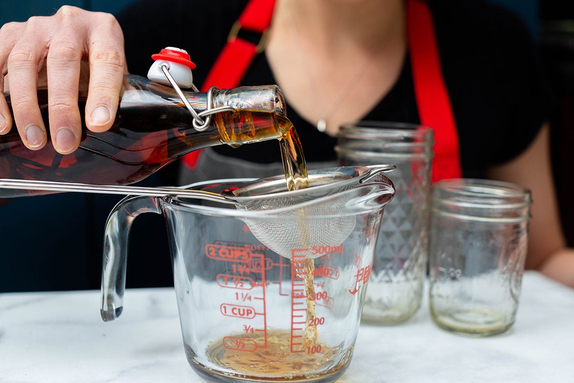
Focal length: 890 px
End to end, the glass mason jar at column 399, row 214 spans about 5.3 in.
Between the glass mason jar at column 399, row 214 and the gold buckle, the one closer to the camera is the glass mason jar.
Measured along its longest side, the gold buckle is about 1.5 in.
